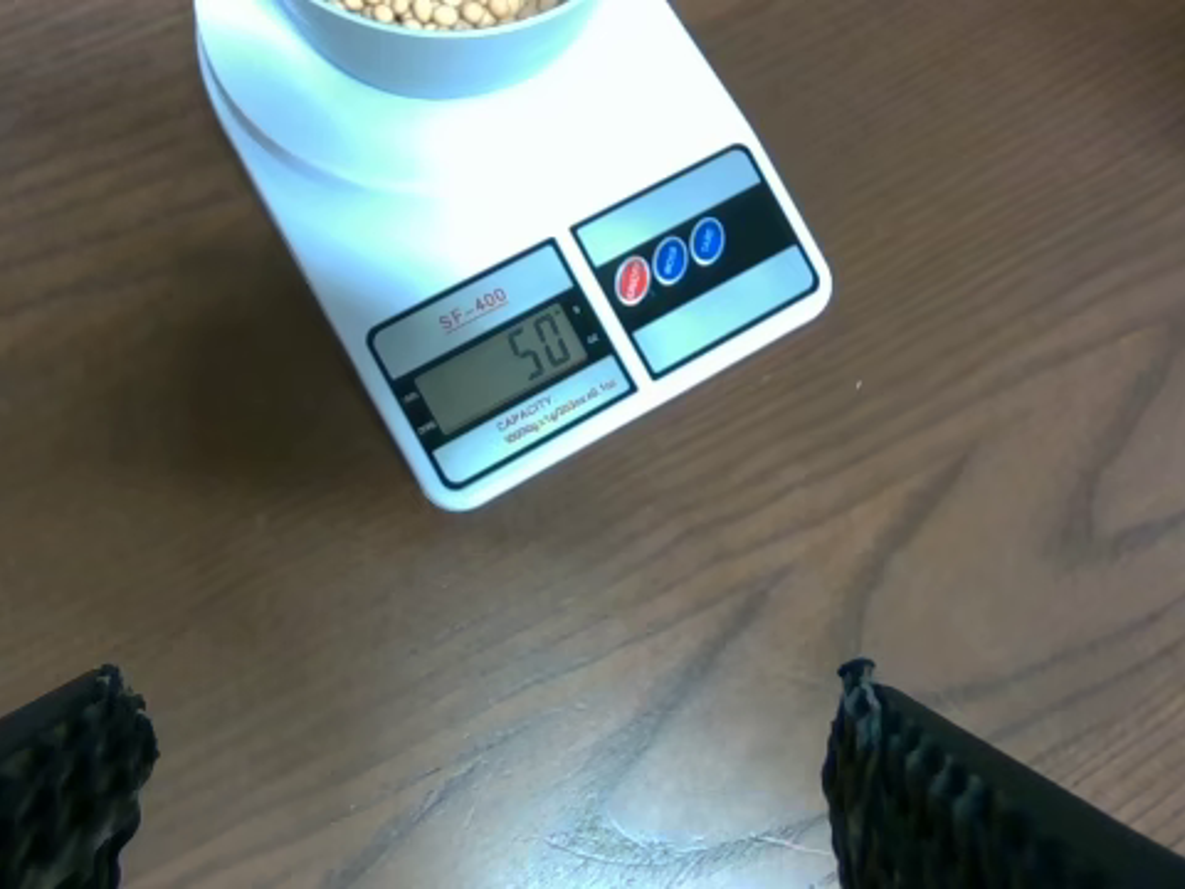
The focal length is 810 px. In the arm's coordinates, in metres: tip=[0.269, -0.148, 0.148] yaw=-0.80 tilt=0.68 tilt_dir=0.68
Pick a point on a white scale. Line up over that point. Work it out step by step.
White scale: pixel (546, 233)
Spot straight below the gripper: (454, 667)
Offset right in the image ≈ 0.026 m
Offset up in the image ≈ 0.133 m
Image right, in the arm's axes = (cos(yaw), sin(yaw)) = (cos(-0.80), sin(-0.80)) = (0.697, -0.717)
Image up, in the arm's axes = (-sin(yaw), cos(yaw)) = (0.717, 0.697)
Move = offset right × image right + offset up × image up = 0.026 × (0.697, -0.717) + 0.133 × (0.717, 0.697) = (0.113, 0.074) m
New position = tip + move = (0.269, -0.148) + (0.113, 0.074) = (0.382, -0.074) m
Distance to move = √(0.113² + 0.074²) = 0.135 m
Lined up before the move (within 0.02 m)? 0.135 ≥ 0.02, so no
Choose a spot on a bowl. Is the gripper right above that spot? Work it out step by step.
Bowl: pixel (415, 62)
Spot straight below the gripper: (454, 667)
Offset right in the image ≈ -0.014 m
Offset up in the image ≈ 0.155 m
Image right, in the arm's axes = (cos(yaw), sin(yaw)) = (cos(-0.80), sin(-0.80)) = (0.697, -0.717)
Image up, in the arm's axes = (-sin(yaw), cos(yaw)) = (0.717, 0.697)
Move = offset right × image right + offset up × image up = -0.014 × (0.697, -0.717) + 0.155 × (0.717, 0.697) = (0.101, 0.118) m
New position = tip + move = (0.269, -0.148) + (0.101, 0.118) = (0.370, -0.030) m
Distance to move = √(0.101² + 0.118²) = 0.155 m
Lined up (within 0.02 m)? 0.155 ≥ 0.02, so no
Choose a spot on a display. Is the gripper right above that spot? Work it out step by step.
Display: pixel (529, 354)
Spot straight below the gripper: (454, 667)
Offset right in the image ≈ 0.021 m
Offset up in the image ≈ 0.095 m
Image right, in the arm's axes = (cos(yaw), sin(yaw)) = (cos(-0.80), sin(-0.80)) = (0.697, -0.717)
Image up, in the arm's axes = (-sin(yaw), cos(yaw)) = (0.717, 0.697)
Move = offset right × image right + offset up × image up = 0.021 × (0.697, -0.717) + 0.095 × (0.717, 0.697) = (0.083, 0.051) m
New position = tip + move = (0.269, -0.148) + (0.083, 0.051) = (0.352, -0.097) m
Distance to move = √(0.083² + 0.051²) = 0.097 m
Lined up (within 0.02 m)? 0.097 ≥ 0.02, so no
